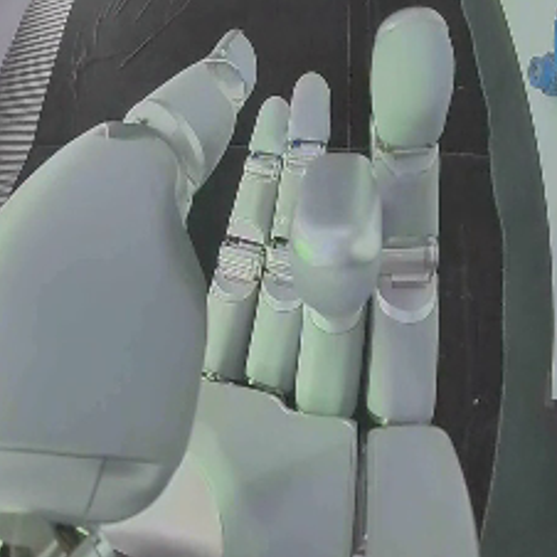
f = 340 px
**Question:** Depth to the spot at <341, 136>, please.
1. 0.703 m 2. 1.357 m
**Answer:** 1.

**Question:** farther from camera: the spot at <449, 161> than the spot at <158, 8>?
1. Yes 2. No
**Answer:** 2.

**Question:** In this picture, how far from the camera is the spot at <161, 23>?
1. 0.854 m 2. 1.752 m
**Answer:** 1.

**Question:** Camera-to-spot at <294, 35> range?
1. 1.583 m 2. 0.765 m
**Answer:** 2.

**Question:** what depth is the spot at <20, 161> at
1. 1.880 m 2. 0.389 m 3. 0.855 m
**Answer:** 3.

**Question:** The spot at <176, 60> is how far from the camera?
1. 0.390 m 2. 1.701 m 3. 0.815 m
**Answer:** 3.

